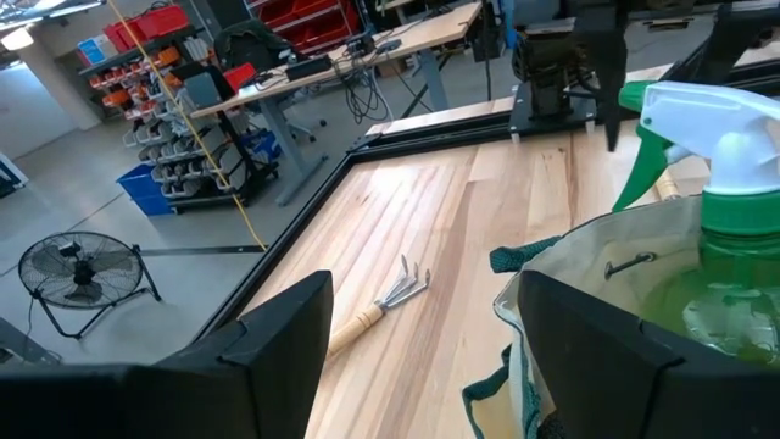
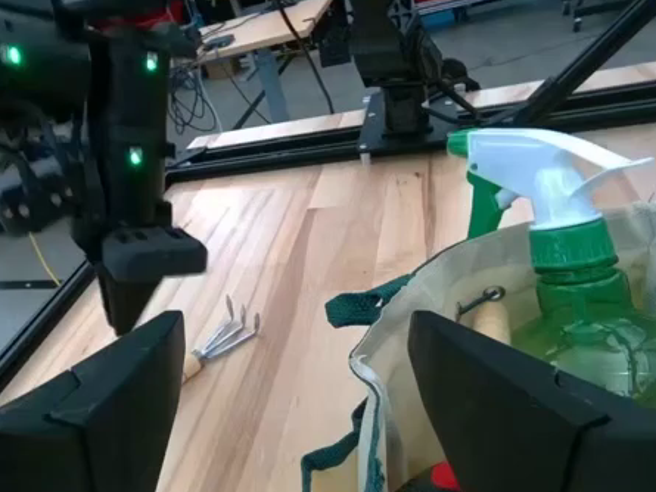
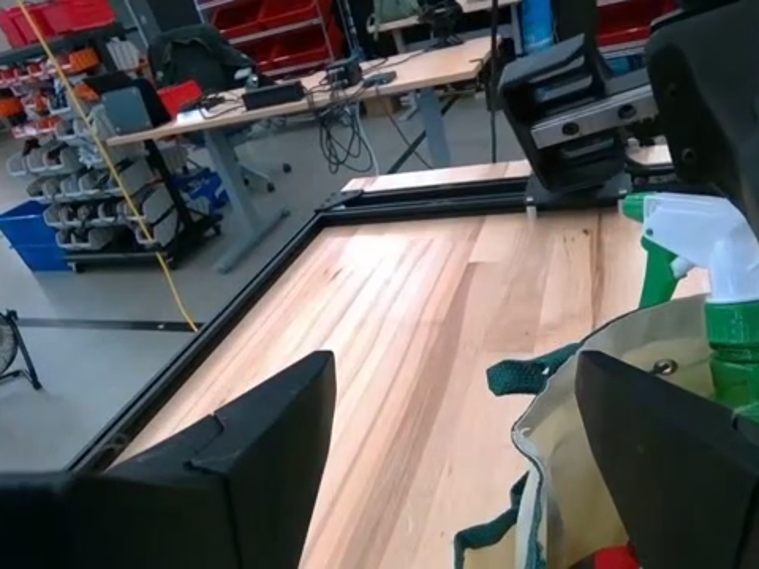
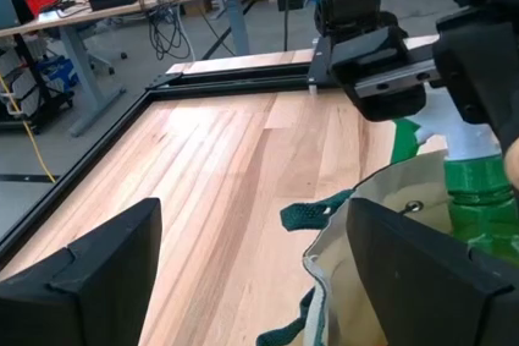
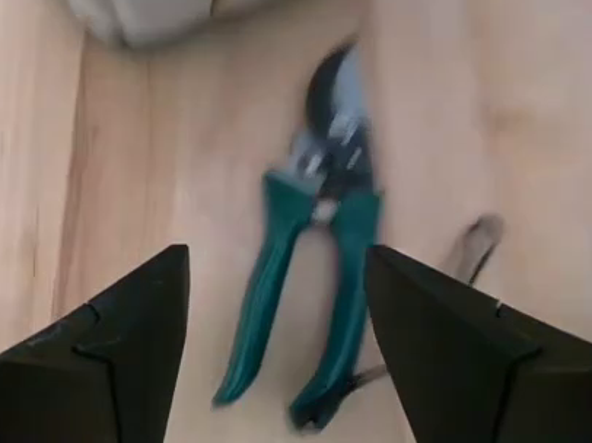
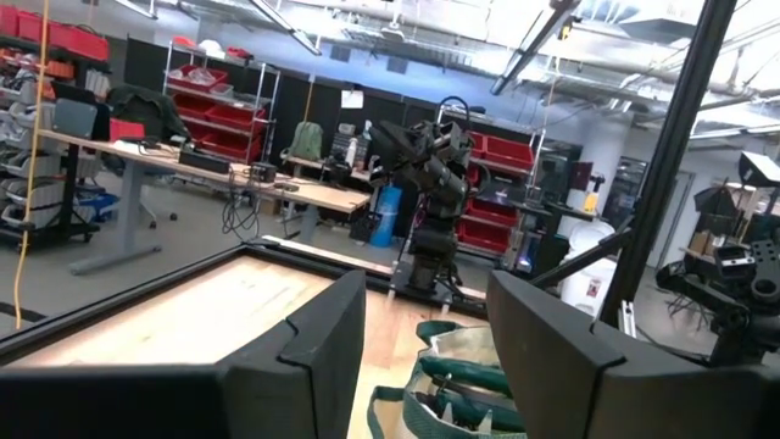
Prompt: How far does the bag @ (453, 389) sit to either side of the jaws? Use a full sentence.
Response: I need to move sideways to line up with the bag @ (453, 389), and the move is 1.0 inches right.

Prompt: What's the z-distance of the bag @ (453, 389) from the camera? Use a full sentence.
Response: In this image, the depth of the bag @ (453, 389) is roughly 9.1 inches.

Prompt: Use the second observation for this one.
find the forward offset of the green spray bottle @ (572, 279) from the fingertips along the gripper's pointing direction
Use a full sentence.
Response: Measured along the approach axis, the fingertips are short of the green spray bottle @ (572, 279) by 3.2 inches.

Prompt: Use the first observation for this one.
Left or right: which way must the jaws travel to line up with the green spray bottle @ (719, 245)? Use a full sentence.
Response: Relative to my fingers, the green spray bottle @ (719, 245) is on my right.

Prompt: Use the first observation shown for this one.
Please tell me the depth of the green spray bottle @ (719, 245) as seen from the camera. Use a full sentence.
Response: From the lens, the green spray bottle @ (719, 245) is about 7.0 inches away.

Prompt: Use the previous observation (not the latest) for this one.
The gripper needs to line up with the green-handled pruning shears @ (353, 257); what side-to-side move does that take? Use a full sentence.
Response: Relative to the jaws, the side-to-side position of the green-handled pruning shears @ (353, 257) is 1.4 inches right.

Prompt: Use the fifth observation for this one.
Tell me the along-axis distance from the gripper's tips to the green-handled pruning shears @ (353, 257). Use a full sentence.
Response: Along the gripper's pointing direction, the green-handled pruning shears @ (353, 257) lies ahead of the fingertips by 2.6 inches.

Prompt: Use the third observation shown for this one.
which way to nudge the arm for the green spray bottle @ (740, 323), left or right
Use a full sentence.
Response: The green spray bottle @ (740, 323) lies to the gripper's right.

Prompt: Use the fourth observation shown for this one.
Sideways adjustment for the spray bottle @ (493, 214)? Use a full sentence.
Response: The left/right gap between the gripper fingers and the spray bottle @ (493, 214) measures 4.9 inches right.

